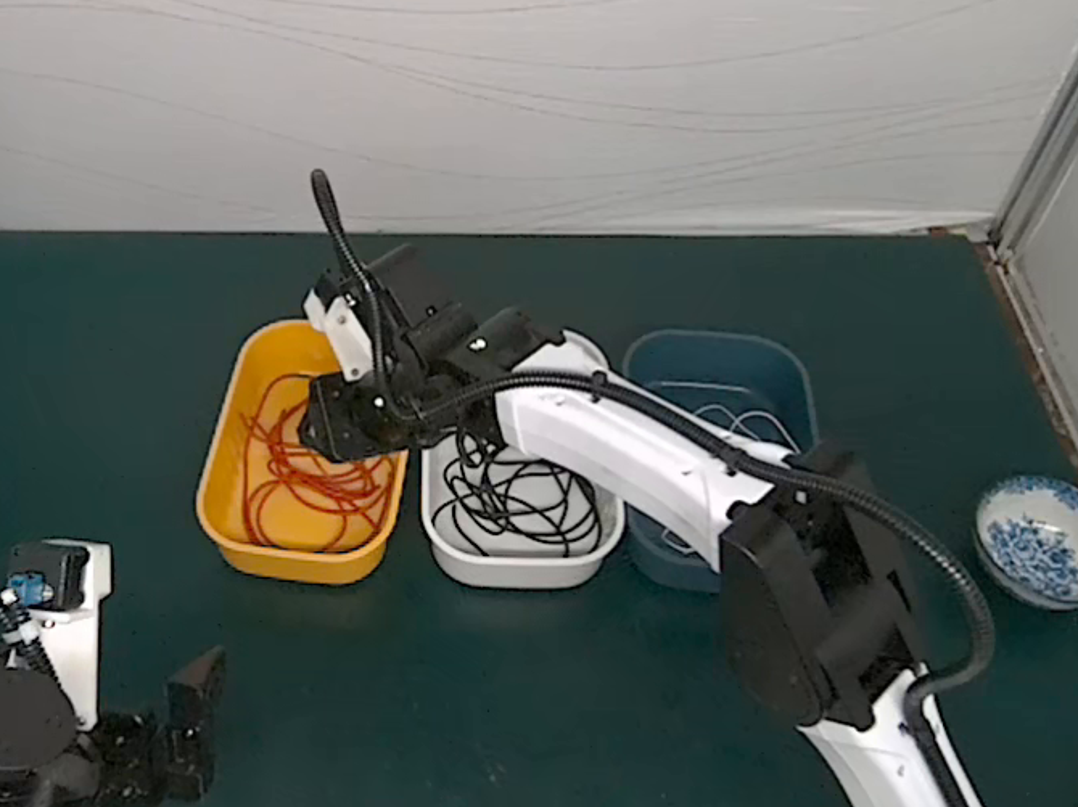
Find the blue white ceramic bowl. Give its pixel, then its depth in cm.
(1040, 540), 99.2 cm
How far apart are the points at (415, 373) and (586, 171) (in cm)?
49.9
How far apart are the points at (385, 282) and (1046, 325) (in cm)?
81.9
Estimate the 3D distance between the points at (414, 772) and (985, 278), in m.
0.785
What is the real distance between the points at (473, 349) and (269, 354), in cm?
35.9
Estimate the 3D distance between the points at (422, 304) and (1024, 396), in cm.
66.9
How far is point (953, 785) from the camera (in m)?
0.627
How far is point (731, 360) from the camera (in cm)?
104.8
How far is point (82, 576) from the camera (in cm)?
59.4
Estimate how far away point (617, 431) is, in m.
0.668
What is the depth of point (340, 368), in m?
0.884
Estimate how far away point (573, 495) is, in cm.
68.3
